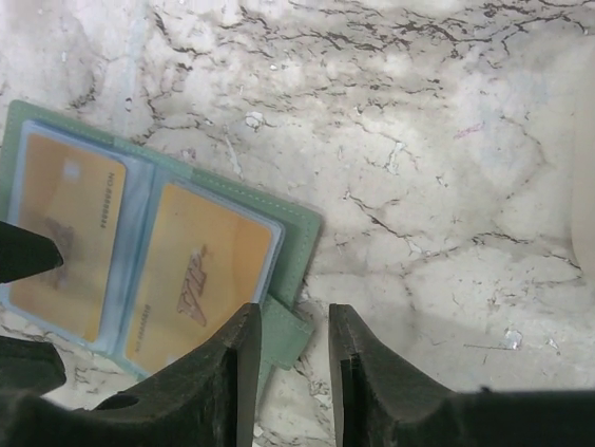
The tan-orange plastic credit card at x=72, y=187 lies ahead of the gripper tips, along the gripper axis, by 2.8 inches.
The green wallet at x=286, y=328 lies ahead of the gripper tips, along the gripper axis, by 0.7 inches.
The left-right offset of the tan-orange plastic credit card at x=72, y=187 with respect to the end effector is 3.9 inches left.
